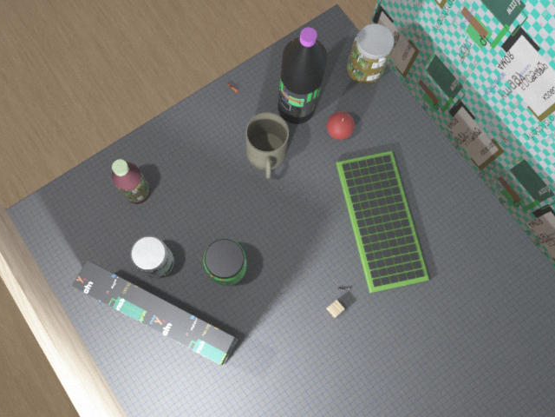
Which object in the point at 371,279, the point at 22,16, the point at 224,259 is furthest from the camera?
the point at 22,16

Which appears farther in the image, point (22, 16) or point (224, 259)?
point (22, 16)

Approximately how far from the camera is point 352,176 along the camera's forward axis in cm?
128.2

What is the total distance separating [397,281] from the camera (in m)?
1.227

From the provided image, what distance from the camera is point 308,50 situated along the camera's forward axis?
106.0cm

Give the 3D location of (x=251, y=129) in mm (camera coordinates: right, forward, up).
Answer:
(-59, 1248, 173)

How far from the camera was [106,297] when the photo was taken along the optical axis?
1.019 meters

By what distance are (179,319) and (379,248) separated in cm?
47.4

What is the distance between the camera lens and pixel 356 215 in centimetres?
126.1

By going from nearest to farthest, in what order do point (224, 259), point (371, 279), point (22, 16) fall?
point (224, 259), point (371, 279), point (22, 16)

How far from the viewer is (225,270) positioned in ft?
3.719

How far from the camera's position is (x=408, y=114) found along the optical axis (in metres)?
1.344

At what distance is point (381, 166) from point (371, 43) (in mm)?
268

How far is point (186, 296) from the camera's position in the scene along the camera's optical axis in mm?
1218

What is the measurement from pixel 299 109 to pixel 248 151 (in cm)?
14.5

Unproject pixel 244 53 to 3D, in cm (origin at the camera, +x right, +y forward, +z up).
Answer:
(-12.9, 224.1, 61.3)

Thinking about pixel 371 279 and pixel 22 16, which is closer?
pixel 371 279

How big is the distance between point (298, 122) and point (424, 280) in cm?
45.0

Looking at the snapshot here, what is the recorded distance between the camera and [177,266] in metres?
1.234

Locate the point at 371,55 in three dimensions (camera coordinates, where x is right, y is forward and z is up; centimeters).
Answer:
(20.3, 123.6, 33.1)

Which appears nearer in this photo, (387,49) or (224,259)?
(224,259)

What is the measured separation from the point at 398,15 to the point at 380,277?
736 millimetres

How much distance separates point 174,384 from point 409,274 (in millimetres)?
550
